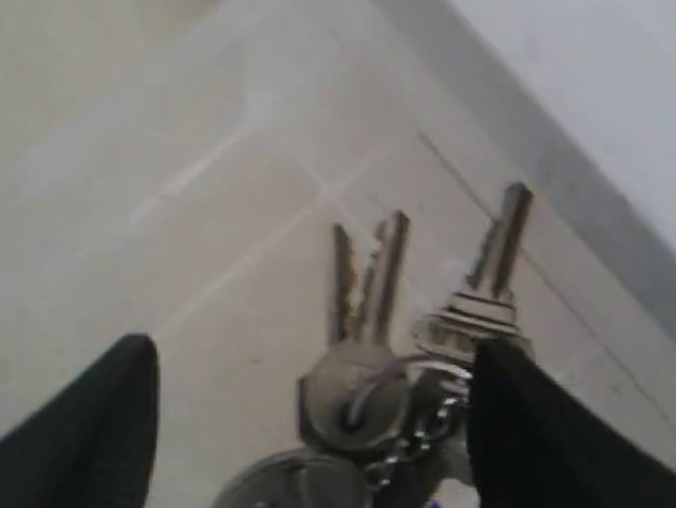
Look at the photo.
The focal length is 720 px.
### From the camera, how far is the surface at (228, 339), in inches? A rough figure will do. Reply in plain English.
The surface at (228, 339) appears at a camera distance of 12 inches.

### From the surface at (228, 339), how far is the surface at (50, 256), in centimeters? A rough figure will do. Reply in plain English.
The Euclidean distance from the surface at (228, 339) to the surface at (50, 256) measures 8 centimeters.

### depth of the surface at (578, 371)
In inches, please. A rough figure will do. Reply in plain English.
The distance from the camera to the surface at (578, 371) is 13 inches.

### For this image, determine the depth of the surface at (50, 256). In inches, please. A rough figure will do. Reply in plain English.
From the viewpoint of this photo, the surface at (50, 256) is 12 inches away.

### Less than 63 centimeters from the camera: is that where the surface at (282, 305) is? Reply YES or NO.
YES

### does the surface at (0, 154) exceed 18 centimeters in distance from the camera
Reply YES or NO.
YES

